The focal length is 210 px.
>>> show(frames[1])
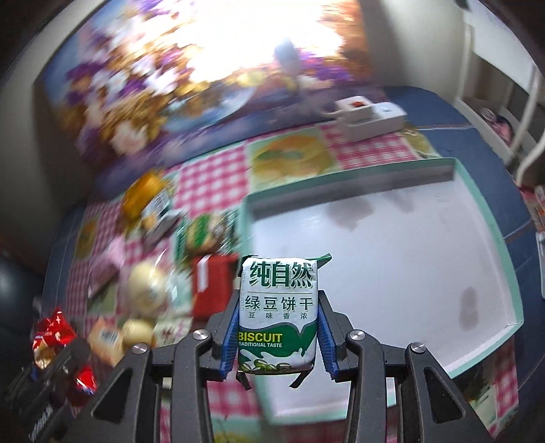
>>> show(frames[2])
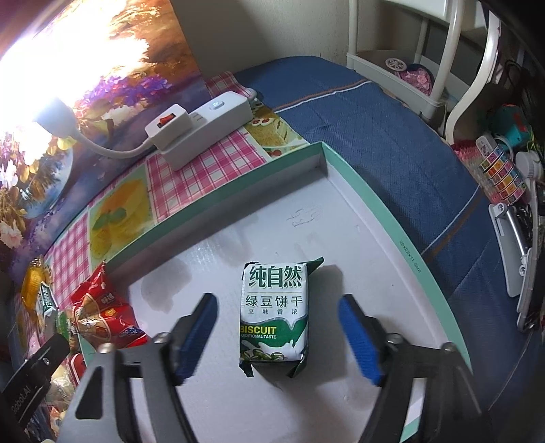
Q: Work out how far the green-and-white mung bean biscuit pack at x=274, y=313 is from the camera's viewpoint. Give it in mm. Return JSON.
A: {"value_mm": 118}
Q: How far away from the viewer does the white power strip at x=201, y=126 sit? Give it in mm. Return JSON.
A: {"value_mm": 188}
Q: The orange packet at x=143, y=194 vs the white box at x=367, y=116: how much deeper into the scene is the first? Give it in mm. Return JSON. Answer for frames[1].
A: {"value_mm": 42}
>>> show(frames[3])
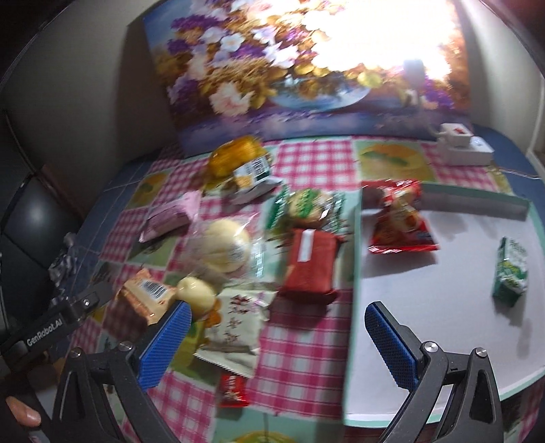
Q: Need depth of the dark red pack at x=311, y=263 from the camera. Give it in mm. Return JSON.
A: {"value_mm": 182}
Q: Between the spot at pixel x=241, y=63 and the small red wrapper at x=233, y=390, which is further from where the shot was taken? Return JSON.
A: {"value": "spot at pixel x=241, y=63"}
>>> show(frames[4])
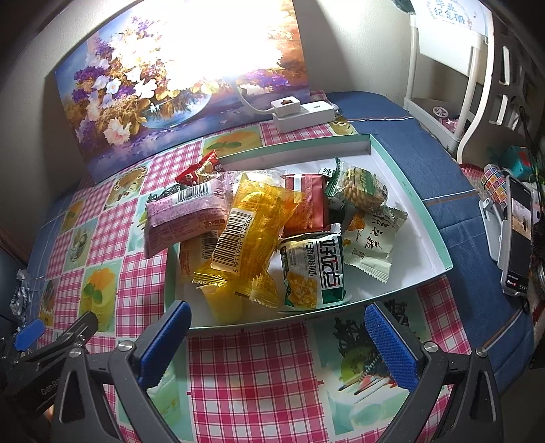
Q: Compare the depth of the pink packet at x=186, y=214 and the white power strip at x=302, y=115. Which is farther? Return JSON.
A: {"value": "white power strip"}
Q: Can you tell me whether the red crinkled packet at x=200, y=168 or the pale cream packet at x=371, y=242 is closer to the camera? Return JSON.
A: {"value": "pale cream packet"}
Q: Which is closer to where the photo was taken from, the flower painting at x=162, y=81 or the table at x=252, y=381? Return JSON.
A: {"value": "table"}
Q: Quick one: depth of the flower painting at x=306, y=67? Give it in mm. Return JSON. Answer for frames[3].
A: {"value_mm": 247}
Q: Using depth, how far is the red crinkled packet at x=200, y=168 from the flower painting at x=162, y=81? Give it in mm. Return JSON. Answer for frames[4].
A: {"value_mm": 269}
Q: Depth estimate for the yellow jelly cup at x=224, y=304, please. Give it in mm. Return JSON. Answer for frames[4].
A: {"value_mm": 176}
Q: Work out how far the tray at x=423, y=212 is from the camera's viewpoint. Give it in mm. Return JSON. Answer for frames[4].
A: {"value_mm": 197}
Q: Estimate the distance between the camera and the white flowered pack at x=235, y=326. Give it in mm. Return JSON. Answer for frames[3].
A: {"value_mm": 174}
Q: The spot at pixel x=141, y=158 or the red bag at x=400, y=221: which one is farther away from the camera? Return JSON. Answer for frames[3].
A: {"value": "spot at pixel x=141, y=158"}
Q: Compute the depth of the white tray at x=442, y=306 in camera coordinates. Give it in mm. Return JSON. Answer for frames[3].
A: {"value_mm": 141}
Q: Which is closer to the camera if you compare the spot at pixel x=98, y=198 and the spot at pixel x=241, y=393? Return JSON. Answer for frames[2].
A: {"value": "spot at pixel x=241, y=393"}
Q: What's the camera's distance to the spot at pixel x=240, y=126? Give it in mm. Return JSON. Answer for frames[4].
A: {"value_mm": 388}
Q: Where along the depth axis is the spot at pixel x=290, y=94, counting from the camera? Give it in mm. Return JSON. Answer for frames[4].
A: {"value_mm": 351}
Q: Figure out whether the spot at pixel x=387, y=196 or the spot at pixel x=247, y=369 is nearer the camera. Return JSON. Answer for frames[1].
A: {"value": "spot at pixel x=247, y=369"}
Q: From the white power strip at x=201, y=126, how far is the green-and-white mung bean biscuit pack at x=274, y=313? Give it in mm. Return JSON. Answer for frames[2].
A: {"value_mm": 194}
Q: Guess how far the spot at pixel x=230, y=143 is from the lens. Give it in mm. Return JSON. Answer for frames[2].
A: {"value_mm": 213}
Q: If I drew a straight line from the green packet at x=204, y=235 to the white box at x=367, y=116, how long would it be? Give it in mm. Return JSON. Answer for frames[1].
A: {"value_mm": 277}
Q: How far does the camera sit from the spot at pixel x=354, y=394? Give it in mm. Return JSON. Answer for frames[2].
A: {"value_mm": 113}
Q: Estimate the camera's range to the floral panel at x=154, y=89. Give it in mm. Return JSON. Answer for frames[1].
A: {"value_mm": 227}
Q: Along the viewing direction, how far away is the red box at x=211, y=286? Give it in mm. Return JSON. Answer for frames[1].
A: {"value_mm": 199}
